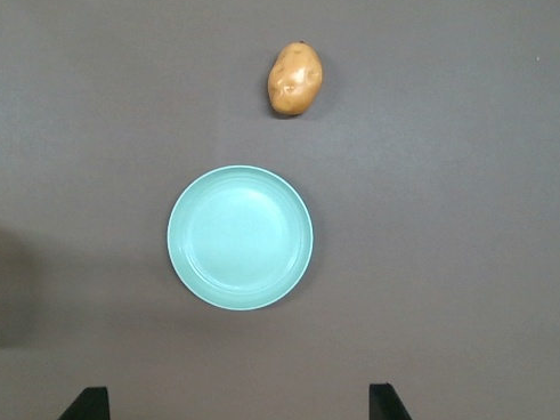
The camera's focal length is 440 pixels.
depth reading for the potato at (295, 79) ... 562 mm.
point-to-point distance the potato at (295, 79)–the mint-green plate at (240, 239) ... 224 mm.
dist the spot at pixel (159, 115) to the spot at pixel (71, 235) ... 212 mm.
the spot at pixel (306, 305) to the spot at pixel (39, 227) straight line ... 398 mm.
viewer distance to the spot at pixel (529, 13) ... 613 mm.
